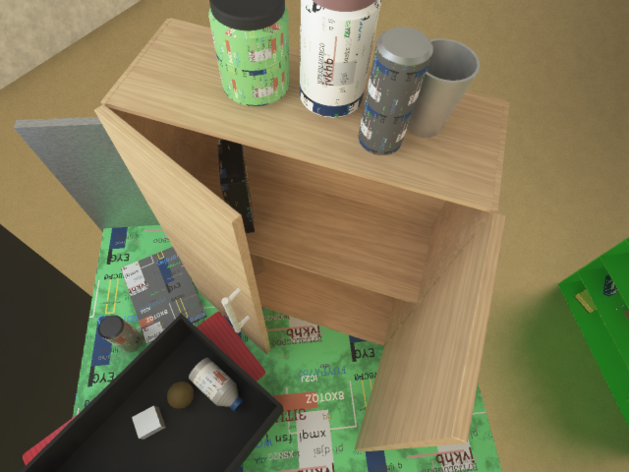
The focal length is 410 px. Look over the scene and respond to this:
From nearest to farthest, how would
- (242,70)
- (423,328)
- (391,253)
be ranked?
(242,70) → (423,328) → (391,253)

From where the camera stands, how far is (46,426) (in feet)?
4.089

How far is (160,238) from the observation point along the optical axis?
1129mm

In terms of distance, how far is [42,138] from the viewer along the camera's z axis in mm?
818

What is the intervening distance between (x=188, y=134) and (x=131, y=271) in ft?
1.639

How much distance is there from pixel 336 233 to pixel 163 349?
19.19 inches

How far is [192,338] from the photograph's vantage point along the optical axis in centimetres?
99.8

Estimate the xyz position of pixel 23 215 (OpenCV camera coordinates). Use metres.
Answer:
(-1.485, -0.103, 2.077)

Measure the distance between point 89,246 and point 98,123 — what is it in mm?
1417

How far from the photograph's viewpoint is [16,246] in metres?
1.160

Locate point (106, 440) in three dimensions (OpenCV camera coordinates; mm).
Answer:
(-452, 444, 887)

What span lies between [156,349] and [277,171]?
47.4 cm

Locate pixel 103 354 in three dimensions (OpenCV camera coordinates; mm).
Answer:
(-504, 283, 975)

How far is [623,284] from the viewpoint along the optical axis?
1684 mm

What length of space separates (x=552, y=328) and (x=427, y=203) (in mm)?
1545

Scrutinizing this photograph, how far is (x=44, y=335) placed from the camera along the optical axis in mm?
1268

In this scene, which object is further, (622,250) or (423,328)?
(622,250)

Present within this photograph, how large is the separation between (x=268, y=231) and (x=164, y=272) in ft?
1.402

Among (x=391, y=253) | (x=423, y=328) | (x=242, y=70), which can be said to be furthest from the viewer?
(x=391, y=253)

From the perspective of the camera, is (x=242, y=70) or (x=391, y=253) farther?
(x=391, y=253)

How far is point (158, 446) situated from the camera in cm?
88.5

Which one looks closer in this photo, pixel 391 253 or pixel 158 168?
pixel 158 168

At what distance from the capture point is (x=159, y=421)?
878 mm
